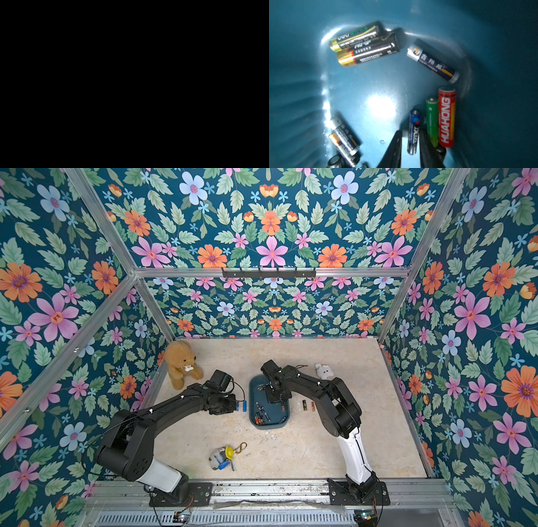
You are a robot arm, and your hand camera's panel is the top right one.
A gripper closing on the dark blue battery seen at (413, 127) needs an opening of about one centimetre.
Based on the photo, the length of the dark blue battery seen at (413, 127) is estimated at four centimetres.
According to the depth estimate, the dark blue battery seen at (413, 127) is nine centimetres from the camera.
